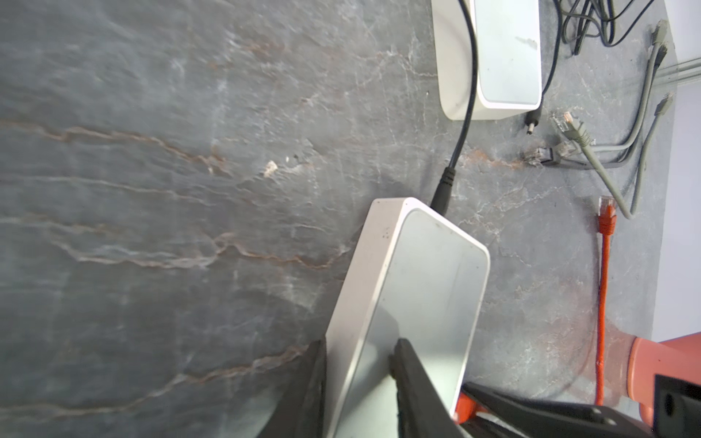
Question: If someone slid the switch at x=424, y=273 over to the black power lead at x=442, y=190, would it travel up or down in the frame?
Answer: up

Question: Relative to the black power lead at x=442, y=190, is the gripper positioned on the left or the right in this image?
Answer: left

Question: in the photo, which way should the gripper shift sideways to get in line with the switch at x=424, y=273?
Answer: right

